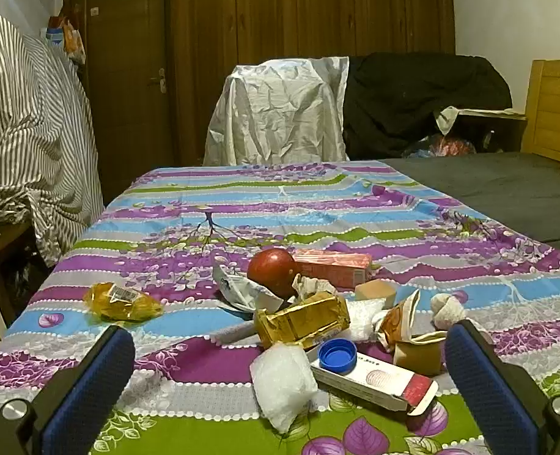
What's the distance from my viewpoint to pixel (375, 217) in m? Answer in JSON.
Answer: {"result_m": 0.84}
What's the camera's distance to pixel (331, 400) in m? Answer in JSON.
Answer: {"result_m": 0.32}
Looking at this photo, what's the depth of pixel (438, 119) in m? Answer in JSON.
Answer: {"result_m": 1.69}
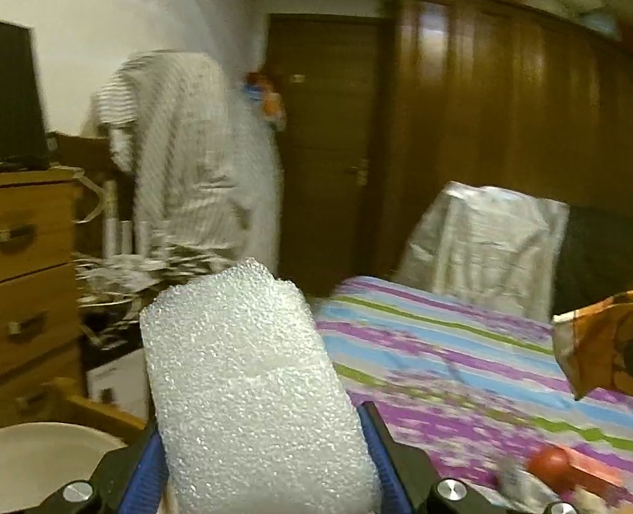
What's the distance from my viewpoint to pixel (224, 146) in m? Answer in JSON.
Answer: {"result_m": 1.48}
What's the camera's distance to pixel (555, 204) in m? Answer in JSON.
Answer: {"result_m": 1.85}
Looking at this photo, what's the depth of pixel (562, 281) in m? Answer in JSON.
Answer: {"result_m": 1.67}
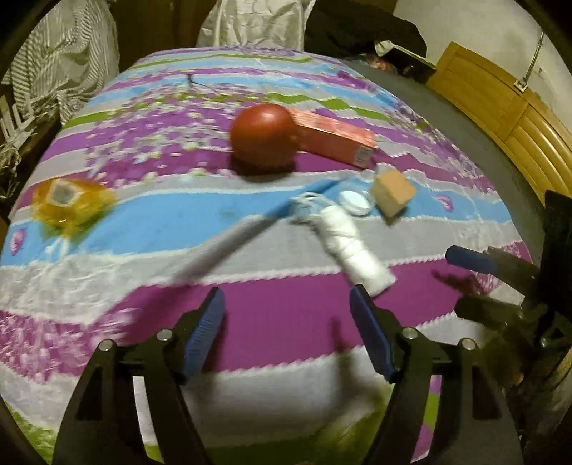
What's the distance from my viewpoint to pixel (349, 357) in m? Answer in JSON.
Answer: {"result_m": 0.12}
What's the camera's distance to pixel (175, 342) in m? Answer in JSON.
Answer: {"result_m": 0.07}
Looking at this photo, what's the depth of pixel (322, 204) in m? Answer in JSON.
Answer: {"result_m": 0.18}
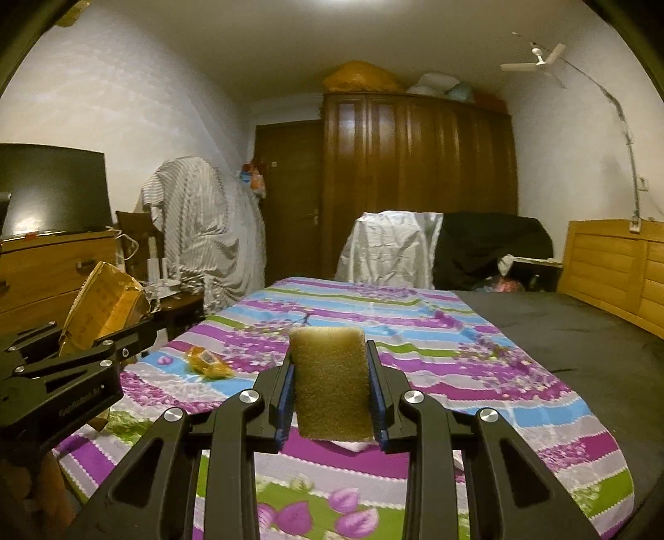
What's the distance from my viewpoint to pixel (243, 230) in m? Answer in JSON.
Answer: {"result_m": 1.94}
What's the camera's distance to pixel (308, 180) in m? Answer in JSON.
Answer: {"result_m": 2.64}
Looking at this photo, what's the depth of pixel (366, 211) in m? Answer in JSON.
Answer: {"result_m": 2.13}
